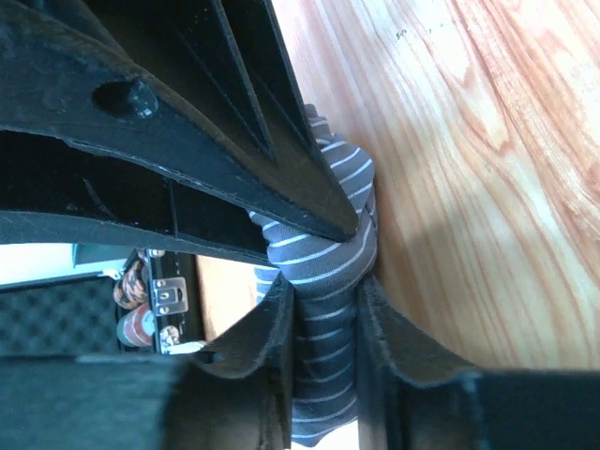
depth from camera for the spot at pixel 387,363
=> About 0.067m
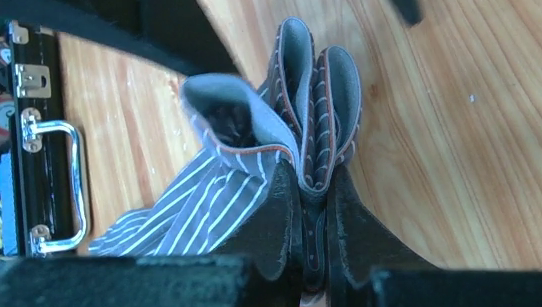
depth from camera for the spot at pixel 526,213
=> About 0.134m
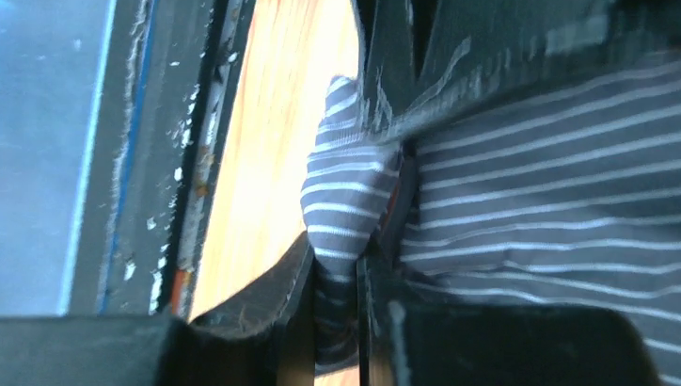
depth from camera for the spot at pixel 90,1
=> About 0.333m
